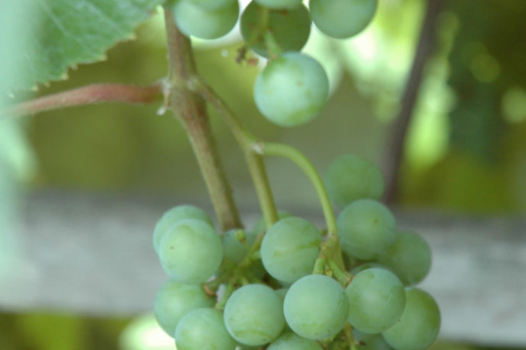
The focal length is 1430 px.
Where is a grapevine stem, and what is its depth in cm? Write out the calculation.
Position in the image: (89, 98)
Edge pixels: (7, 109), (162, 89)
Apparent size = √((162 - 7)² + (109 - 89)²) = 156 px
Physical size ≈ 3.5 cm
Depth = focal length · physical size / apparent size = 1430 · 3.5 / 156 = 32.1 cm
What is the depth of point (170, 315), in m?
0.325
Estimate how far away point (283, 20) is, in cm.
31.1
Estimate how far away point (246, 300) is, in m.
0.303
